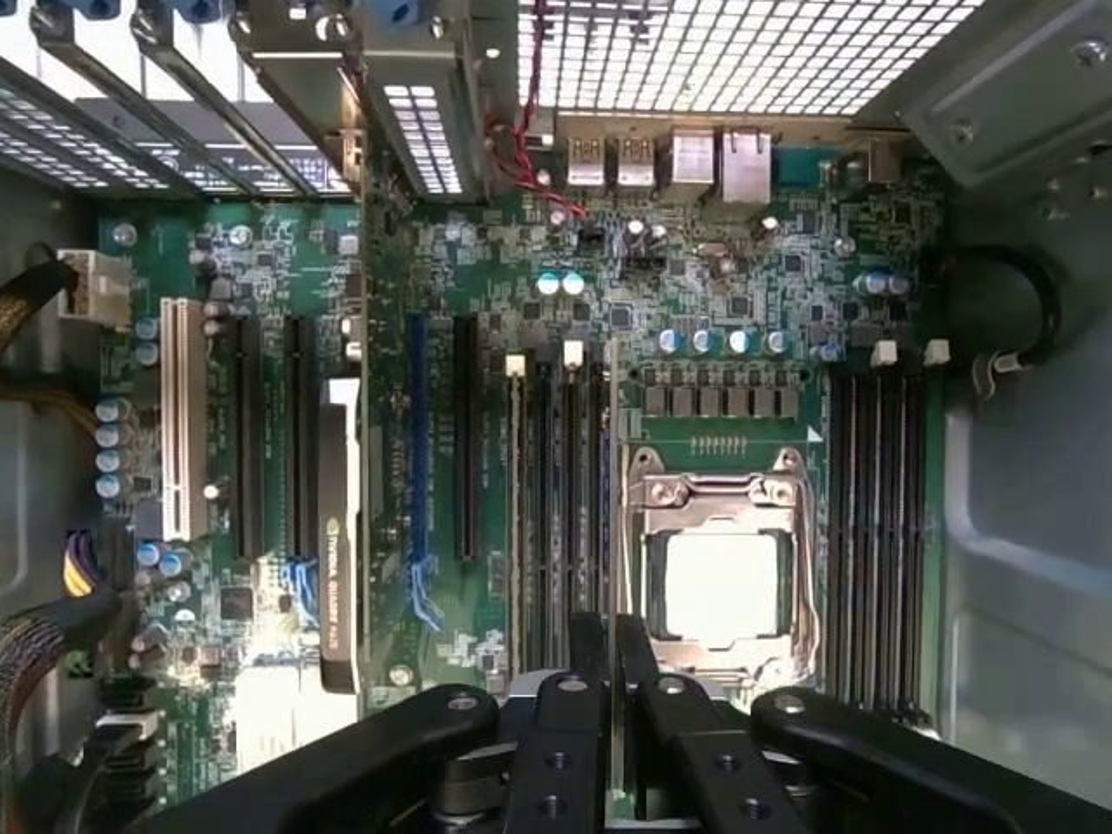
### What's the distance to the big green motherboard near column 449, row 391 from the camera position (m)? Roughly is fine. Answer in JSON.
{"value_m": 0.26}

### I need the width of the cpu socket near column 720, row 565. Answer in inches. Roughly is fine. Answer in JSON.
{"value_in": 3}

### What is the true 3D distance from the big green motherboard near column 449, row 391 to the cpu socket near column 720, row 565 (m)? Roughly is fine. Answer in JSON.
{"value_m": 0.12}

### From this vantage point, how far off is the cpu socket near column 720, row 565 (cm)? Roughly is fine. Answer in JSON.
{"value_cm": 26}

